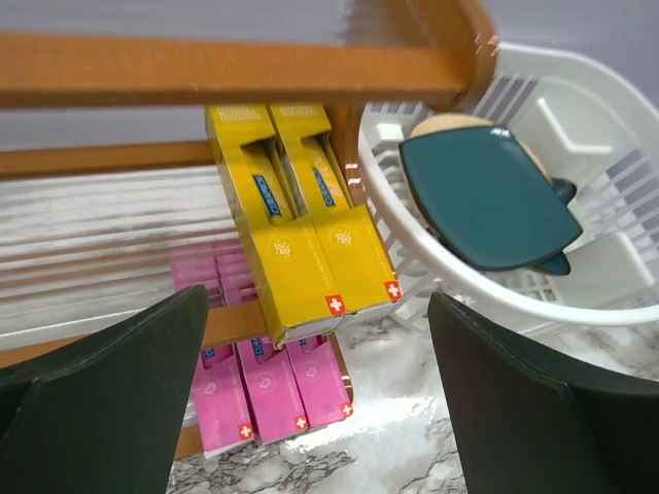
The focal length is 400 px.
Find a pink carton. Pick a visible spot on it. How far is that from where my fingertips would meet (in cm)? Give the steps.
Where the fingertips would meet: pixel (314, 302), depth ≈ 14.9 cm
Pink carton: pixel (278, 409), depth ≈ 30.3 cm
Ahead = object depth - fingertip depth = 30.3 - 14.9 = 15.4 cm
Right of the fingertips ≈ -3.4 cm
Down from the fingertips ≈ 10.0 cm
Distance = √(ahead² + right² + down²) = √(15.4² + (-3.4)² + 10.0²) = 18.7 cm
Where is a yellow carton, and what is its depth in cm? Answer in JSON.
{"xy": [301, 298], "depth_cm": 20.0}
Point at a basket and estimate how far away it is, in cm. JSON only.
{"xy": [589, 126], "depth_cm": 52.0}
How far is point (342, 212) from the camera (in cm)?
23.4
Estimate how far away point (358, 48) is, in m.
0.147
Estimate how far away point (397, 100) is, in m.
0.153
